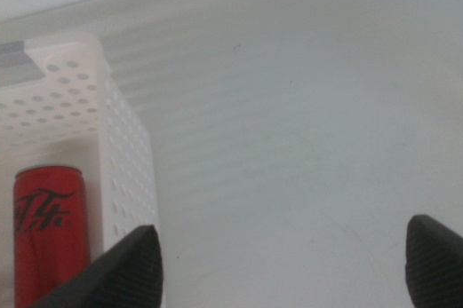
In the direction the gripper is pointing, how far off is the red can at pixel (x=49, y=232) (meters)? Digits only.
0.169
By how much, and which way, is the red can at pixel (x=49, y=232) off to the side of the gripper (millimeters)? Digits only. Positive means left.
+180
